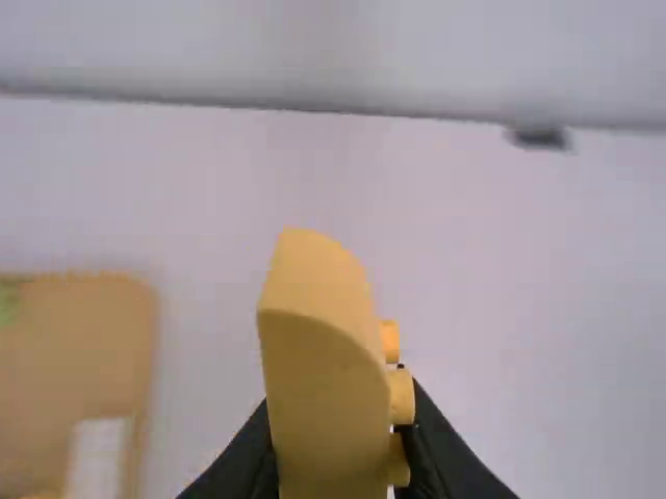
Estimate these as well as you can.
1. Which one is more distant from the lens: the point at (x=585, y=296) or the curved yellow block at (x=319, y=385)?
point at (x=585, y=296)
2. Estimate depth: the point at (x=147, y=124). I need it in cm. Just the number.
37.8
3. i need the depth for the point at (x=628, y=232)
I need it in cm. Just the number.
39.8
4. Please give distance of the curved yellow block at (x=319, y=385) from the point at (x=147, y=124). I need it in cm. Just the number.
39.0
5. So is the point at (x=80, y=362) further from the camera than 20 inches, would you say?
No
